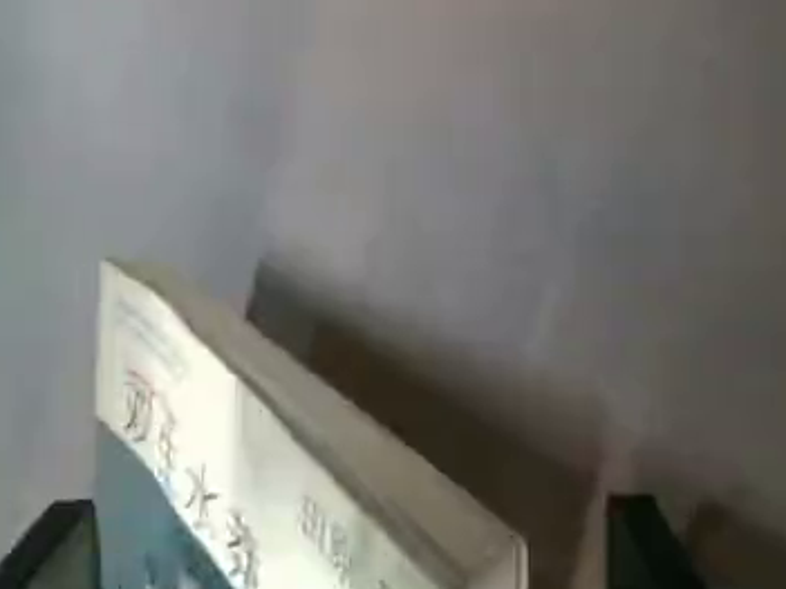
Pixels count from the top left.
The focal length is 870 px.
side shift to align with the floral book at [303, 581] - 10 millimeters to the left
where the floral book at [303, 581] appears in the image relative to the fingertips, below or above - below
